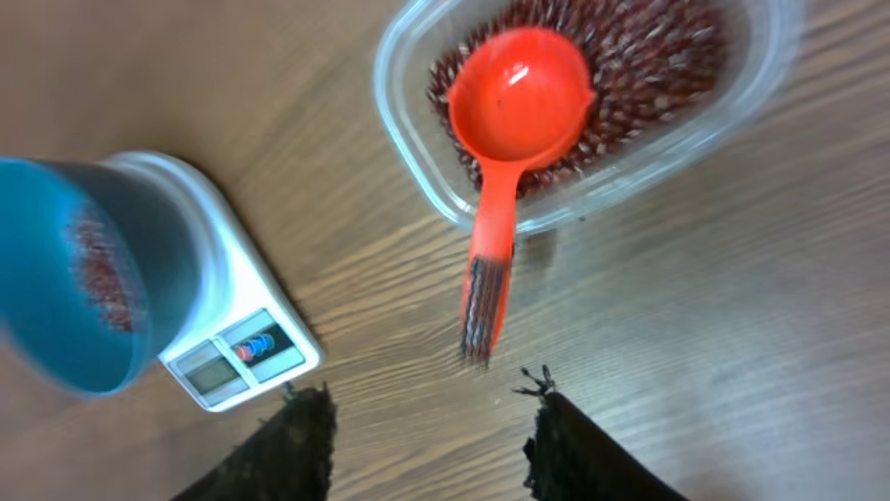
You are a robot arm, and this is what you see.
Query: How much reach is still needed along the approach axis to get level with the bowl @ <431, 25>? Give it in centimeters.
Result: approx. 15.5 cm
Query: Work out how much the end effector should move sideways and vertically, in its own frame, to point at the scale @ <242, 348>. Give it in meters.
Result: left by 0.166 m, down by 0.158 m
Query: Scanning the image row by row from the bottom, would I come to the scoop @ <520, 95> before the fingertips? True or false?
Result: false
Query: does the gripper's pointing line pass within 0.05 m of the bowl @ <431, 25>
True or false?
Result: false
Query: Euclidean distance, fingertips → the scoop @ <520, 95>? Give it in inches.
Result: approx. 7.2 in
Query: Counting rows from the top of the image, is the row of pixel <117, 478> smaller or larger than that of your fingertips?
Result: larger
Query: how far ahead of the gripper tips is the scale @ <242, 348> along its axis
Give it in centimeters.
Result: approx. 23.0 cm
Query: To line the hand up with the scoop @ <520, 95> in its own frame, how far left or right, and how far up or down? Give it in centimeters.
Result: right by 4.0 cm, up by 4.6 cm
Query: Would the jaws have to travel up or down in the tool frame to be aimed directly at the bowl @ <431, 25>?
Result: up
